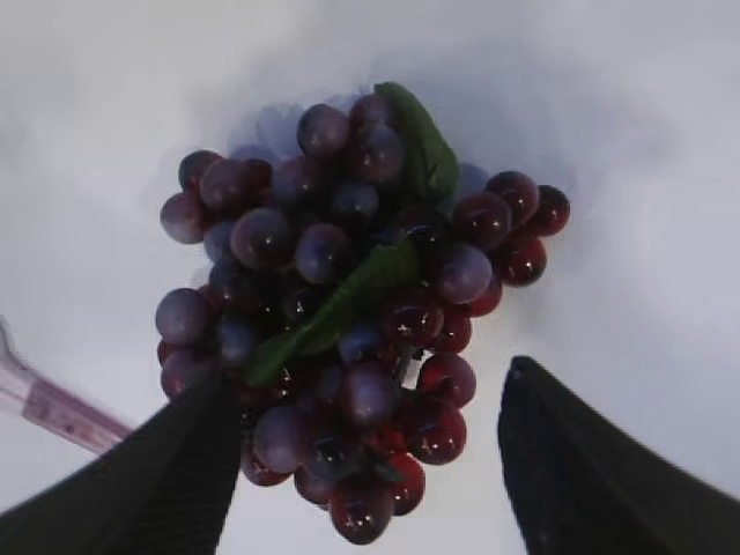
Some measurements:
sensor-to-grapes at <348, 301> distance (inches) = 6
